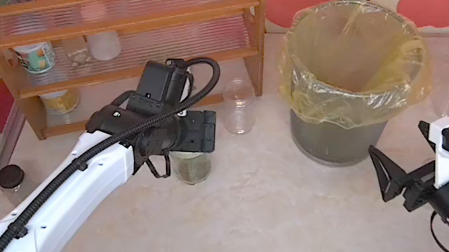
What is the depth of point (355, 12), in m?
0.92
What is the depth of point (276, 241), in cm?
90.1
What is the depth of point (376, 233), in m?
0.91
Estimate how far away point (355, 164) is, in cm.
100.0
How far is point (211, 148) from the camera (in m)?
0.77
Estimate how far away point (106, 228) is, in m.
0.92
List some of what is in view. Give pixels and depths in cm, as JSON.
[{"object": "clear jar with mung beans", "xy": [238, 93], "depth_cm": 99.3}, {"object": "small glass jar on shelf", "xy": [82, 62], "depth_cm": 96.4}, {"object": "wooden spice rack shelf", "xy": [44, 52], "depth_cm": 93.0}, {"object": "white bottle on shelf", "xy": [104, 45], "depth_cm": 97.1}, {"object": "yellow container lower shelf", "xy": [63, 101], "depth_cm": 103.4}]
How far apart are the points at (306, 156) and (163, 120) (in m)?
0.42
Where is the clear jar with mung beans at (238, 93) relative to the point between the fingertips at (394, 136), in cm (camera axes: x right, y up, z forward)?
-23.9, 5.8, 25.8
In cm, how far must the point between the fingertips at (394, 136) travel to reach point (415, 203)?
10.7
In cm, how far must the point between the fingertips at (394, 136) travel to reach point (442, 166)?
11.1
